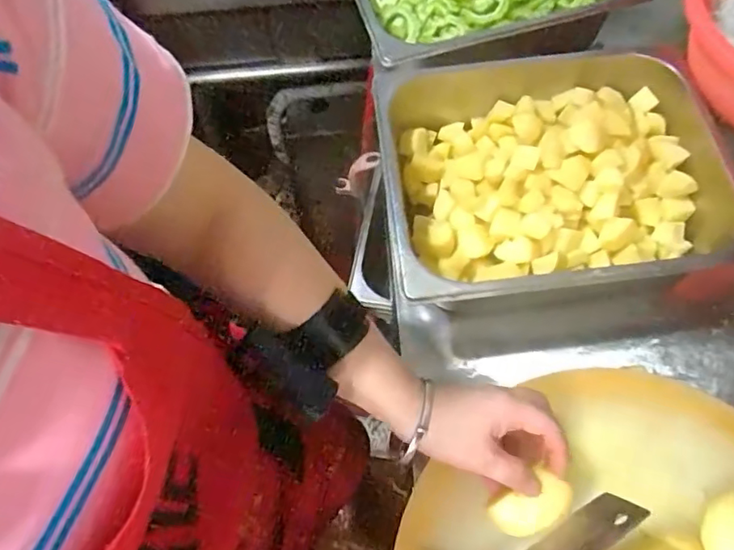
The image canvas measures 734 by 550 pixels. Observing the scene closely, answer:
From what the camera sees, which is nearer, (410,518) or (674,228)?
(410,518)

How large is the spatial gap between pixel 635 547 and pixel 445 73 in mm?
441

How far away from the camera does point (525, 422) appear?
15.16 inches

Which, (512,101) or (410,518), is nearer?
(410,518)

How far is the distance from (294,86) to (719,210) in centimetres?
100.3

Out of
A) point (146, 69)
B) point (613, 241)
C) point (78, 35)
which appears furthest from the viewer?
point (613, 241)

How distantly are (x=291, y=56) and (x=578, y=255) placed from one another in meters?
0.662

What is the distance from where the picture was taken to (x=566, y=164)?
514mm

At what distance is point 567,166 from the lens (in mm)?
514

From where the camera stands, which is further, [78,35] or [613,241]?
[613,241]

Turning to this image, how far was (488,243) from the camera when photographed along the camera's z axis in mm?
523

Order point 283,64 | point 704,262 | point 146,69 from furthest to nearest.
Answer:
point 283,64, point 704,262, point 146,69

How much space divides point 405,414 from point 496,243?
0.711 feet

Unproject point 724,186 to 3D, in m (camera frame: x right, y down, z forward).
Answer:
(0.320, -0.080, 0.480)

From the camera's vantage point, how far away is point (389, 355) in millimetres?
378

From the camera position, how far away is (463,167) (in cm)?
55.3

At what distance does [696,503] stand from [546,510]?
0.110 m

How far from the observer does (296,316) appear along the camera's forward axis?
36.3 centimetres

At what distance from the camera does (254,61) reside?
989mm

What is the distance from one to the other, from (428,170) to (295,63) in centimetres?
52.7

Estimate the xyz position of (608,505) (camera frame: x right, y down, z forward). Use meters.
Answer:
(0.156, 0.148, 0.352)

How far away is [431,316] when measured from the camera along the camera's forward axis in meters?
0.537

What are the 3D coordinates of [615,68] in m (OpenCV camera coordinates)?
(0.241, -0.201, 0.526)
